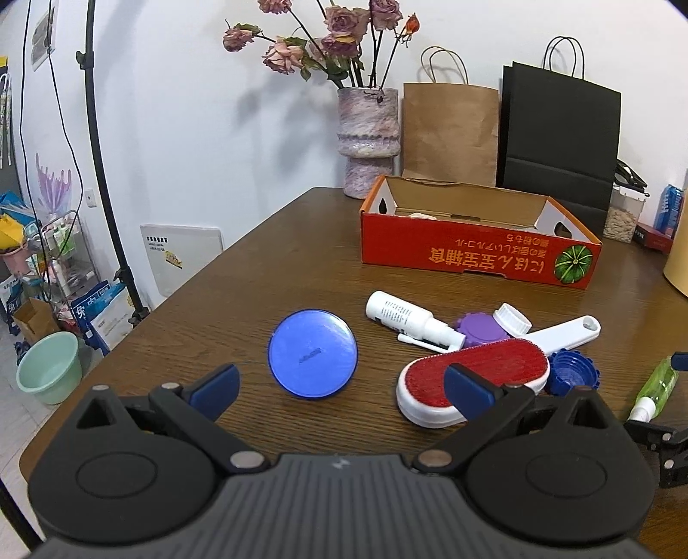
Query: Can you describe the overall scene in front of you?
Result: I'm looking over a dark wooden table with a round blue lid, a white bottle, a red-padded brush and several small caps on it. Behind them are an open red box with Japanese writing, a vase of flowers, and a brown and a black paper bag against a white wall. On the floor to the left there is a pale green basin beside some assorted household items.
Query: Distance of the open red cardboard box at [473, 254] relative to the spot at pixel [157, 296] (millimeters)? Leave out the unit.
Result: 1330
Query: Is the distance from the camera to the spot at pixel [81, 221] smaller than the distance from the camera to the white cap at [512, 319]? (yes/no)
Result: No.
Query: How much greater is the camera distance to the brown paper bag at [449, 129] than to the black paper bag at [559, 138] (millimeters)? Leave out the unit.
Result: 108
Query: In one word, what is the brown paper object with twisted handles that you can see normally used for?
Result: Carrying
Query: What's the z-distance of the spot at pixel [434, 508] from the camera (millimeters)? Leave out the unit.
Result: 45
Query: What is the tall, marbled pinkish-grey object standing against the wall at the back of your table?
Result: It is a vase holding dusty pink flowers.
